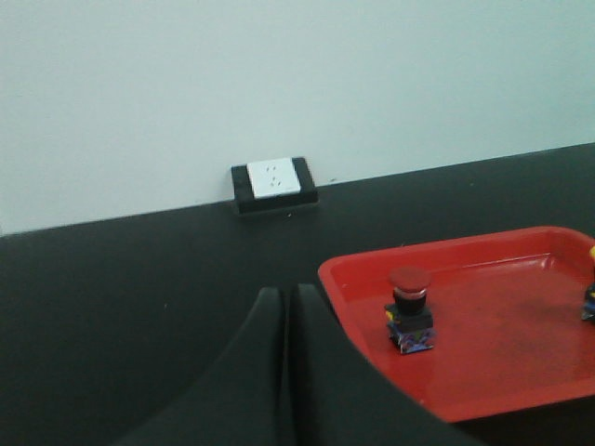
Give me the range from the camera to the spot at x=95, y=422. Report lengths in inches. 15.8 inches
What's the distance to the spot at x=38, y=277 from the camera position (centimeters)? 67.4 centimeters
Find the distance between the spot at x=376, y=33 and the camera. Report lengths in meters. 0.854 meters
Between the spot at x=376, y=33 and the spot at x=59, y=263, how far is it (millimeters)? 669 millimeters
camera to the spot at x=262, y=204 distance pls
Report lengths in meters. 0.823 meters
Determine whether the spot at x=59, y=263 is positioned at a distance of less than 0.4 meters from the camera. no
